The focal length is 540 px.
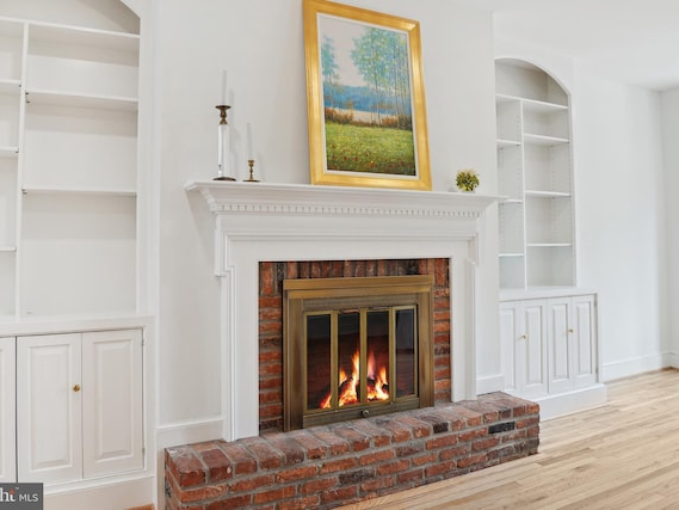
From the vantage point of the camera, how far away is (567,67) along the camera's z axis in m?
4.49

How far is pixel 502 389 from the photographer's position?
141 inches

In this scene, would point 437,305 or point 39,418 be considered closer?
point 39,418

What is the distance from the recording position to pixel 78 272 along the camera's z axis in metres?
2.95

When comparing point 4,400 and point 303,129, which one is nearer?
point 4,400

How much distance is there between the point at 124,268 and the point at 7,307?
0.60 meters

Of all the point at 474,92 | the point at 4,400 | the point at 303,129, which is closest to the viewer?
the point at 4,400

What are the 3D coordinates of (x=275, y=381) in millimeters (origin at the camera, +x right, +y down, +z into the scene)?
(-338, 664, 2826)

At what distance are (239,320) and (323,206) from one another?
0.73 meters

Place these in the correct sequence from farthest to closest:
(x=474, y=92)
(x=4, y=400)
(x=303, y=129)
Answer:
(x=474, y=92)
(x=303, y=129)
(x=4, y=400)

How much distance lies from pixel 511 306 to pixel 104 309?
8.64 feet

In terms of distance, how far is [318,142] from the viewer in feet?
9.49

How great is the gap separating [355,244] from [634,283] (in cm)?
357

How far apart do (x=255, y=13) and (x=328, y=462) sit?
91.0 inches

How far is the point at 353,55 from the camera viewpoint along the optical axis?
3037mm

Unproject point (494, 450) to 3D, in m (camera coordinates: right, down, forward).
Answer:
(0.89, 1.13, 3.09)

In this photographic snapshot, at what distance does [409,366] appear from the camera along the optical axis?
3185 mm

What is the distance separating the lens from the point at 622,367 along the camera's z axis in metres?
5.08

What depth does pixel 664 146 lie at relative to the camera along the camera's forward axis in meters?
5.42

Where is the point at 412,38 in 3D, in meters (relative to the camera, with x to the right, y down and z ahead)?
(0.44, -1.29, 3.21)

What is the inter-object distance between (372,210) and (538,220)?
2307 millimetres

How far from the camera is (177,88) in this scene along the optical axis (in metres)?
2.66
